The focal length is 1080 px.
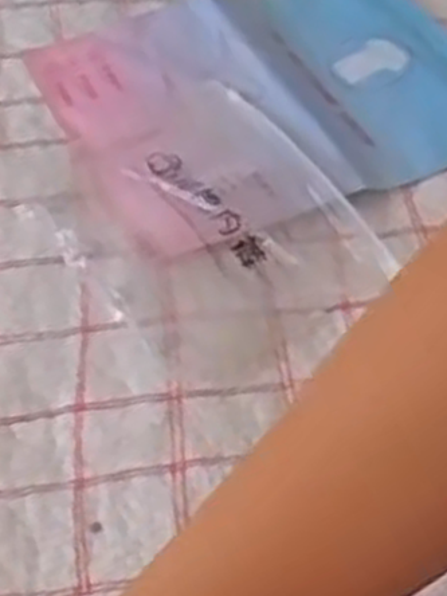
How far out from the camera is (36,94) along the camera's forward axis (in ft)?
2.846

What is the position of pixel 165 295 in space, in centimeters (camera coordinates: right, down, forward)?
(-4.0, -0.1, 73.7)

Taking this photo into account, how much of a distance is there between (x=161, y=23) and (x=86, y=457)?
16.94 inches

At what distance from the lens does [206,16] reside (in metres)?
0.935

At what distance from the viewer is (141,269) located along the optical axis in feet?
2.447

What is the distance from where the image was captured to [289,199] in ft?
2.603

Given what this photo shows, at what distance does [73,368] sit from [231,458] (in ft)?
0.406

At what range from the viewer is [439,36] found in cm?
95.0

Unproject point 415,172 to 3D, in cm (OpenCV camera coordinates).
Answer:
(14.2, -9.4, 83.1)

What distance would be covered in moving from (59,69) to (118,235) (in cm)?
19.7

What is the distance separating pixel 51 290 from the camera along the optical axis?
73.8cm

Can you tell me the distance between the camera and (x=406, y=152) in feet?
2.773

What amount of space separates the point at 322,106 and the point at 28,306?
0.991 feet

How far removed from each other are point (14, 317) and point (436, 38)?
0.456 meters

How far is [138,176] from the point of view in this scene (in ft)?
2.597

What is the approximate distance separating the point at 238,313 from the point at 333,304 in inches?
2.56

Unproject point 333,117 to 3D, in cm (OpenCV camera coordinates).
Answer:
(8.6, -14.3, 87.0)

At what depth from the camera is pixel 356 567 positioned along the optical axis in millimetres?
316
